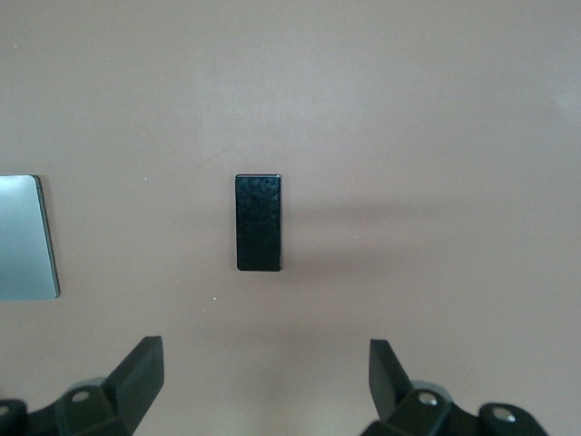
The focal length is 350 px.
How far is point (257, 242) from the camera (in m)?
0.571
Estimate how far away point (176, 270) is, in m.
0.591
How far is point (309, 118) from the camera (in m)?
0.536
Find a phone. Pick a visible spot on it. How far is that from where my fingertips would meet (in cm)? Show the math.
Where the fingertips would meet: at (269, 347), depth ≈ 16.4 cm
Phone: at (257, 190), depth ≈ 55.3 cm
Forward = object depth - fingertip depth = 55.3 - 16.4 = 38.9 cm
Right of the fingertips ≈ -4.5 cm
Down from the fingertips ≈ -10.5 cm
Total distance = √(forward² + right² + down²) = √(38.9² + (-4.5)² + (-10.5)²) = 40.5 cm
